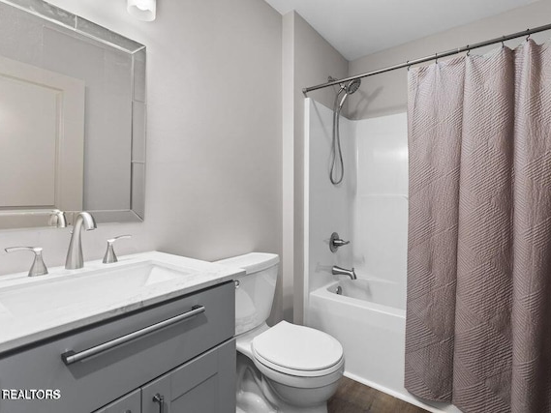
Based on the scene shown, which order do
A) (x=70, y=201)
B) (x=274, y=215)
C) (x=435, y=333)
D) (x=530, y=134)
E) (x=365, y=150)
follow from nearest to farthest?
1. (x=70, y=201)
2. (x=530, y=134)
3. (x=435, y=333)
4. (x=274, y=215)
5. (x=365, y=150)

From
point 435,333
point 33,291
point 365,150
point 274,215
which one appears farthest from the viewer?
point 365,150

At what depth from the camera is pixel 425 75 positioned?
5.53 feet

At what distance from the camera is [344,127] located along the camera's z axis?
8.48 feet

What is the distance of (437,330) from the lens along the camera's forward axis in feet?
5.21

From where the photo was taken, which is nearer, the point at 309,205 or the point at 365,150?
the point at 309,205

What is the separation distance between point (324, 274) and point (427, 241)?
88cm

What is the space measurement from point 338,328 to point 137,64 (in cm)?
189

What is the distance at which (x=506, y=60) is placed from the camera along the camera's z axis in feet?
4.61

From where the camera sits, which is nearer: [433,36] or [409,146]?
[409,146]

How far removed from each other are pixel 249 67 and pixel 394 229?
1.72m

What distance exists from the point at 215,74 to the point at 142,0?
48 cm

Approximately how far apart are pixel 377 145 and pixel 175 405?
239 cm

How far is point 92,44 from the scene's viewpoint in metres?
1.17

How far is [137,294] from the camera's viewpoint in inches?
30.3

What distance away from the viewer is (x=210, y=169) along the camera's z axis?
1.62 metres

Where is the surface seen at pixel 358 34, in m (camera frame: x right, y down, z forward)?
(0.67, -1.37, 2.34)

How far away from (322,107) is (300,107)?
0.84 feet

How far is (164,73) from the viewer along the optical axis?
140 centimetres

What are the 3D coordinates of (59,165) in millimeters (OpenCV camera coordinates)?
(-770, -145, 1080)

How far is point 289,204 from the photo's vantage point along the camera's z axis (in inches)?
83.0

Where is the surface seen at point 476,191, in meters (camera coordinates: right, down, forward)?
(1.01, -0.07, 1.45)

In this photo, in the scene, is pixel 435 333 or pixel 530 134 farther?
pixel 435 333
